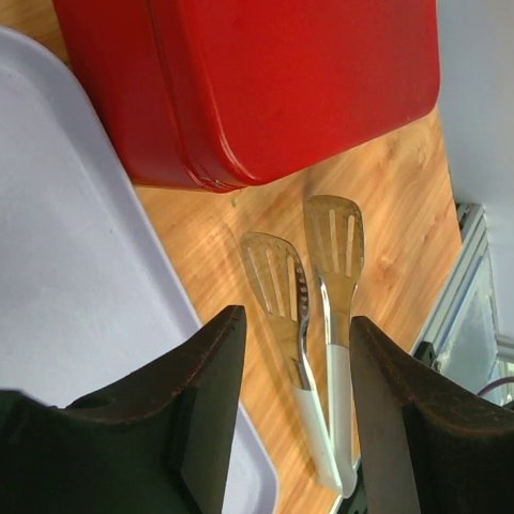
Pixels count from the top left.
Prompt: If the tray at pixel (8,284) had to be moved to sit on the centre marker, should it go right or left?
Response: Right

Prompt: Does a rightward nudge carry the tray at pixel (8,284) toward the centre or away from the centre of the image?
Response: Toward the centre

